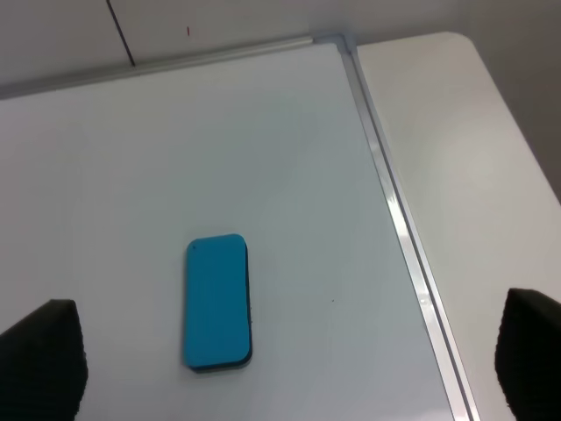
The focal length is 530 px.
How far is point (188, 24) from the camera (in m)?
0.587
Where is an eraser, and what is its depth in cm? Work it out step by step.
Position in the image: (217, 301)
Edges: (184, 304), (249, 302)
Apparent size = sqrt((249 - 184)^2 + (304 - 302)^2) = 65 px
Real size: about 5.2 cm
Depth = focal length * real size / apparent size = 530 * 5.2 / 65 = 42.4 cm
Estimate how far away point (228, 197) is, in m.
0.491
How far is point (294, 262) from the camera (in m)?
0.437
